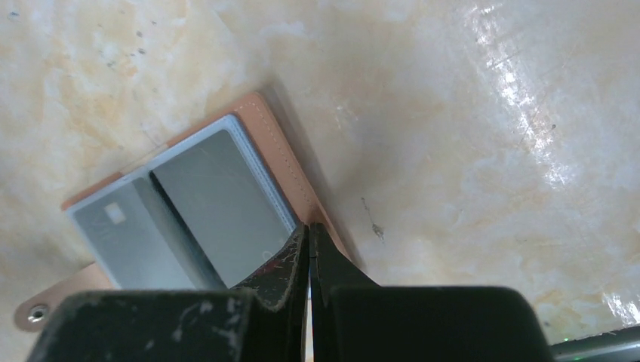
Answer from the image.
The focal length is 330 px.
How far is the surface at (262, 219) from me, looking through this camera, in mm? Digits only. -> 158
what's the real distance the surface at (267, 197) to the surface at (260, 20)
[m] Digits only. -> 0.077
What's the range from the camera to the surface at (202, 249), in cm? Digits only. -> 17.3
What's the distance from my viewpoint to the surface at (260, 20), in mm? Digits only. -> 136
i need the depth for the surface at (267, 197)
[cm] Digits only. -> 15.4
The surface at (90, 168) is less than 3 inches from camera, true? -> No
